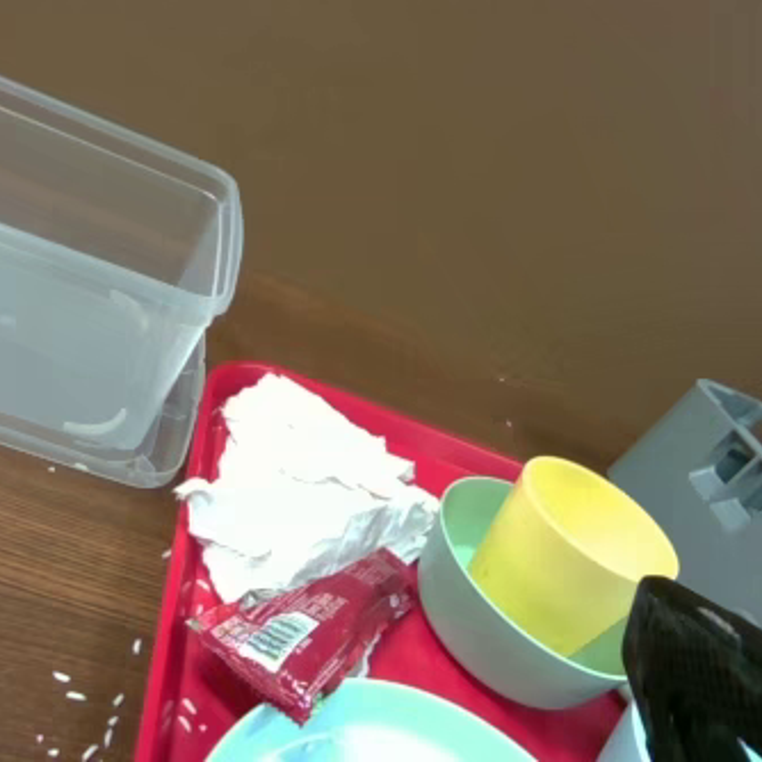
<question>Given the wrist camera frame, should the end effector be moved up or down to point directly at the red tray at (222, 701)?</question>
<answer>Down in the wrist-cam view.</answer>
<question>Would a 10 inches advance of the TCP along its approach vector fall short of the red tray?</question>
<answer>nope</answer>
<question>End effector frame, image vertical: up or down toward the small red snack wrapper?</question>
<answer>Down, in the camera frame.</answer>
<question>Which one, up or down in the camera frame, makes the tool point straight at the light blue plate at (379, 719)?</question>
<answer>Down.</answer>
<question>Left/right offset of the light blue plate with respect to the end effector?</question>
<answer>1.7 inches to the right, more or less.</answer>
